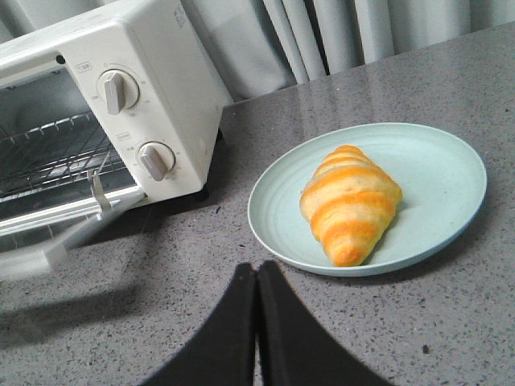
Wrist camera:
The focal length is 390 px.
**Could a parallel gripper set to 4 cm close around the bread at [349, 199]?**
no

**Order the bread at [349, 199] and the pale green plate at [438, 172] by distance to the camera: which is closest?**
Pretty sure it's the bread.

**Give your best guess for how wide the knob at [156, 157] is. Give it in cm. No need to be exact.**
4 cm

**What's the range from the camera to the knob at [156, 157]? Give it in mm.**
About 395 mm.

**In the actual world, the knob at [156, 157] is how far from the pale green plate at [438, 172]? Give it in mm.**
It's about 268 mm.

